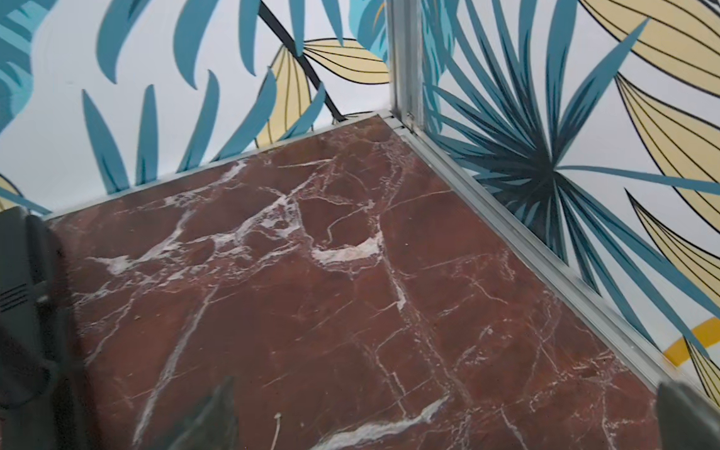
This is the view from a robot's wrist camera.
If I'm looking through this camera, how far away is the spot at pixel (503,377) in cm? A rough figure will do. Use a full sentence.
Looking through the camera, the spot at pixel (503,377) is about 31 cm away.
how far away is the spot at pixel (629,399) from the camera in this shot
[cm] A rough figure will do. Use a full sentence.
Looking through the camera, the spot at pixel (629,399) is about 28 cm away.
How far back from the lens is the spot at pixel (19,291) in cm? A rough figure will do. Use a full sentence.
The camera sees the spot at pixel (19,291) at a depth of 37 cm.
Give the 3D distance separating the spot at pixel (629,399) and the spot at pixel (360,165). [cm] A rough figure will do. Reply in plain English.
Straight-line distance, the spot at pixel (629,399) to the spot at pixel (360,165): 34 cm.
